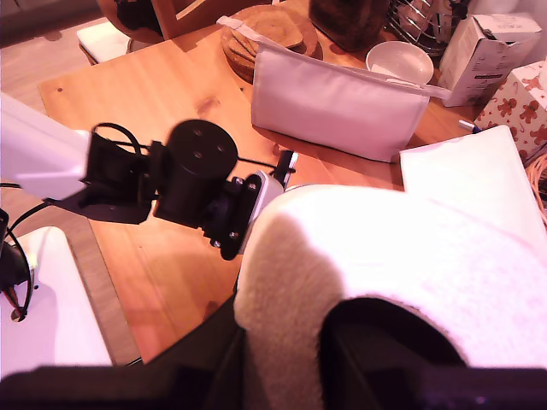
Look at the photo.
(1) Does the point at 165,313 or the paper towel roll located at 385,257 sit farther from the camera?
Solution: The point at 165,313.
